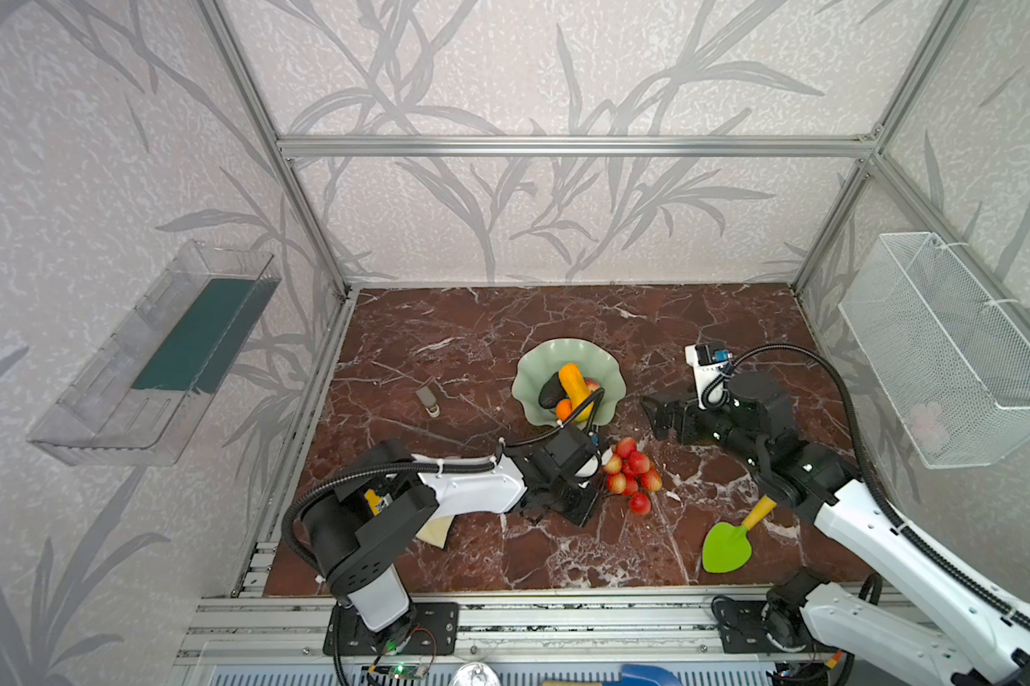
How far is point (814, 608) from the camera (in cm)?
62.7
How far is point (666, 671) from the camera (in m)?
0.718
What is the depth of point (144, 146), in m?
0.675
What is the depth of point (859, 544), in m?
0.502
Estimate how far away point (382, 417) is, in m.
1.001
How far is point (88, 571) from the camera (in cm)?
59.8
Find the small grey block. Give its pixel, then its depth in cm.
(428, 399), 98.6 cm
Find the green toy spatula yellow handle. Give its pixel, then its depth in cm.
(727, 548), 83.4 cm
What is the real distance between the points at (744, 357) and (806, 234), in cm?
68.7
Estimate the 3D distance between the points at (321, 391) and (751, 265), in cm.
109.1
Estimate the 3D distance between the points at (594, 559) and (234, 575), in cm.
63.6
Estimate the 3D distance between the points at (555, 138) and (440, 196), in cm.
29.3
